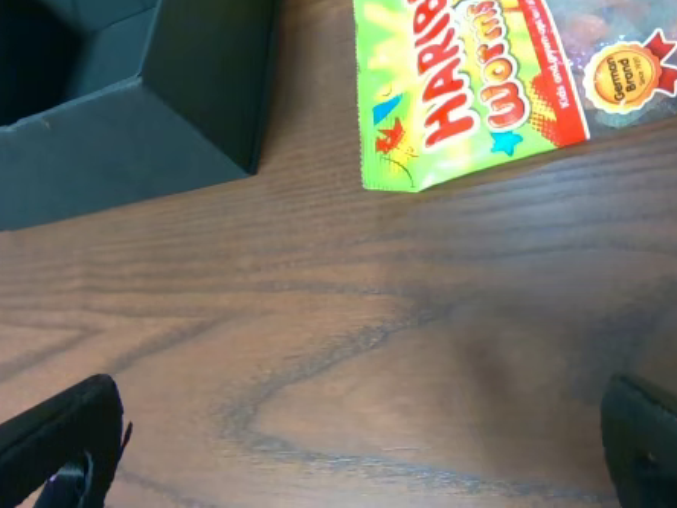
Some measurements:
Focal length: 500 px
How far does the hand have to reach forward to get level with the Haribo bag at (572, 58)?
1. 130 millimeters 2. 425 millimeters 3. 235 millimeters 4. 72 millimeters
1. 130 millimeters
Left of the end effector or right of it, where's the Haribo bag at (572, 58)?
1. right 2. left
1. right
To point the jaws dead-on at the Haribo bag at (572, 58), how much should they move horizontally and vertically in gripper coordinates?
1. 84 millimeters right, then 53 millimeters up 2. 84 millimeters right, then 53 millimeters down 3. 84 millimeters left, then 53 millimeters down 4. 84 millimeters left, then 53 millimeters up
1. 84 millimeters right, then 53 millimeters up
